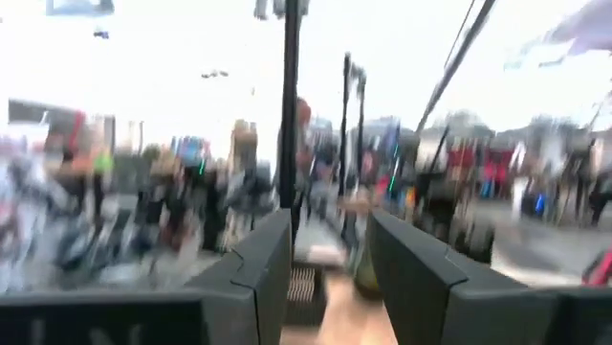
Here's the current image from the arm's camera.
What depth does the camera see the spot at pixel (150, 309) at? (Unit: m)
About 0.03 m.
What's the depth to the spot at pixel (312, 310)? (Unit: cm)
About 55 cm.
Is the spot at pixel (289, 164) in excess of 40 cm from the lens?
Yes.
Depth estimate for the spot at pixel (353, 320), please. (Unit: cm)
About 59 cm.
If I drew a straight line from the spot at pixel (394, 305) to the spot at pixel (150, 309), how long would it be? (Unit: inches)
About 3 in.
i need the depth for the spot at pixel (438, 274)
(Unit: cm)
About 6 cm.
